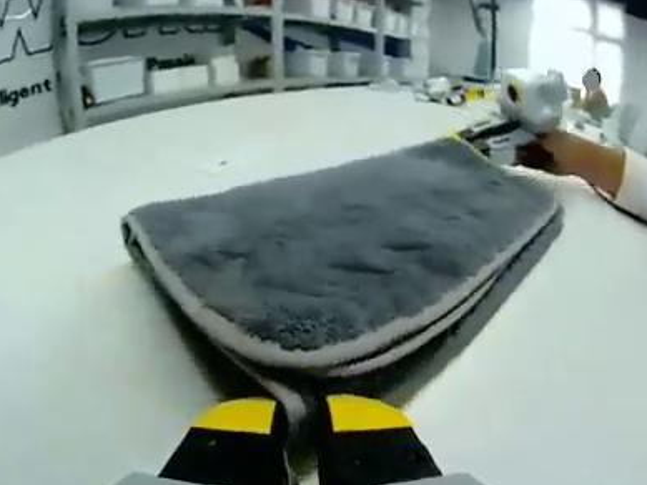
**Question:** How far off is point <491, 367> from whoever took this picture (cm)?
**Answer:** around 14.9 cm

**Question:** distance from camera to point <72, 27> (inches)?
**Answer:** around 47.0 in

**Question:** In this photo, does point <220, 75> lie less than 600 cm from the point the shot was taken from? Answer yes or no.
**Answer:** yes

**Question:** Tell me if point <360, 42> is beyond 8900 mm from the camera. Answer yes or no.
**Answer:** no

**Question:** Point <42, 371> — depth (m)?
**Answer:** around 0.123 m

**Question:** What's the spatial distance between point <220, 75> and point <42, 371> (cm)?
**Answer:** around 265.4 cm

